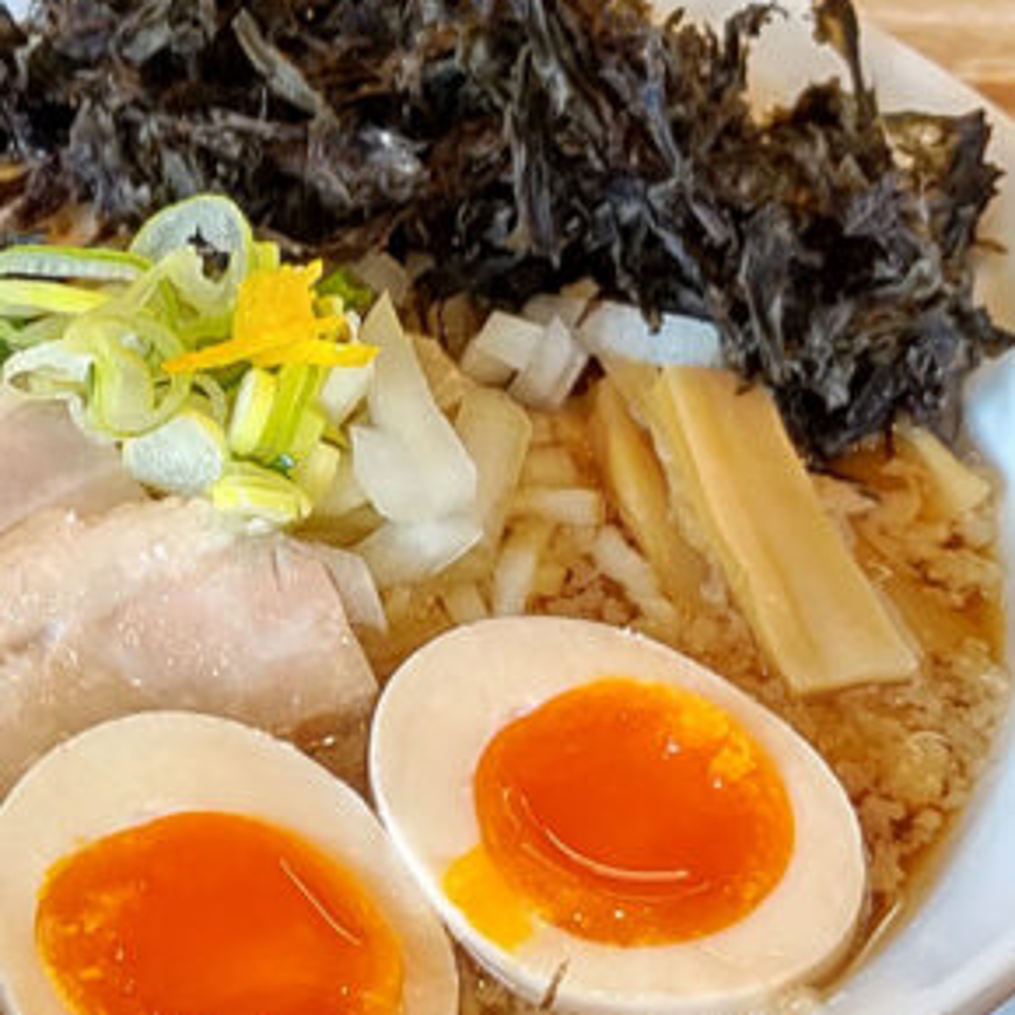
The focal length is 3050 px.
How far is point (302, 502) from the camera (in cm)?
33.2
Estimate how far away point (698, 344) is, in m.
0.363
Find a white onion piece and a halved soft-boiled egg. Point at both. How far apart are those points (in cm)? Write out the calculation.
White onion piece: pixel (407, 435), depth ≈ 33.9 cm
Halved soft-boiled egg: pixel (614, 824), depth ≈ 31.7 cm
Gap across the image ≈ 4.6 cm
Depth gap = 33.9 - 31.7 = 2.2 cm
Distance = √(gap across the image² + depth gap²) = √(4.6² + 2.2²) = 5.1 cm
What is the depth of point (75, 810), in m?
0.311
